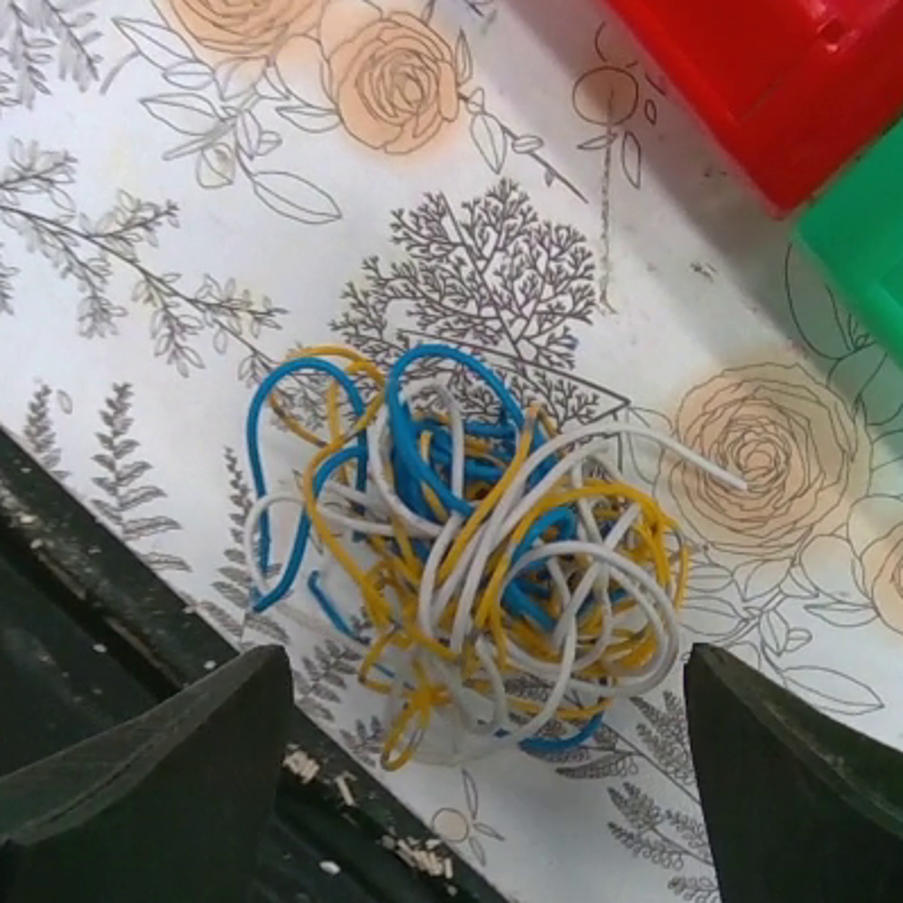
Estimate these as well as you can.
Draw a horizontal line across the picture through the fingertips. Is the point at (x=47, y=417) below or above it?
above
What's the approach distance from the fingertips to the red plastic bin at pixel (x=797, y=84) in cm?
5.4
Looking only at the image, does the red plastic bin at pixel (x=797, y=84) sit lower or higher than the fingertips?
higher
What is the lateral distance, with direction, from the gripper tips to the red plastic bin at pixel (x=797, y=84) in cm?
right: 4.5
